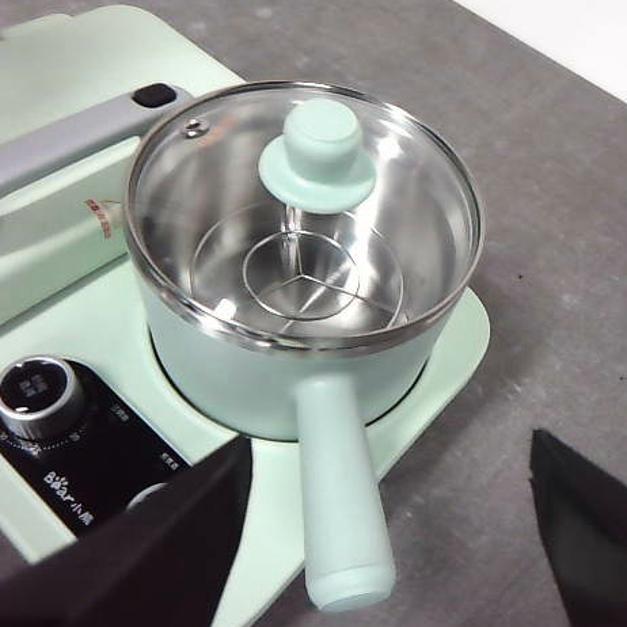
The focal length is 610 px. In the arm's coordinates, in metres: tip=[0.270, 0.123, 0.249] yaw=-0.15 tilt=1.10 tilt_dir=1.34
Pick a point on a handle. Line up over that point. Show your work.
Handle: at (348, 551)
Going straight down, the gripper lands at: (338, 609)
Offset right in the picture ≈ 0.002 m
Offset up in the picture ≈ 0.016 m
Picture right, in the arm's axes = (cos(yaw), sin(yaw)) = (cos(-0.15), sin(-0.15)) = (0.989, -0.149)
Picture up, in the arm's axes = (-sin(yaw), cos(yaw)) = (0.149, 0.989)
Move = offset right × picture right + offset up × picture up = 0.002 × (0.989, -0.149) + 0.016 × (0.149, 0.989) = (0.004, 0.016) m
Target = tip + move = (0.270, 0.123) + (0.004, 0.016) = (0.274, 0.139) m
Length of the move = √(0.004² + 0.016²) = 0.016 m
Lined up to begin with (within 0.02 m)? 0.016 < 0.02, so yes
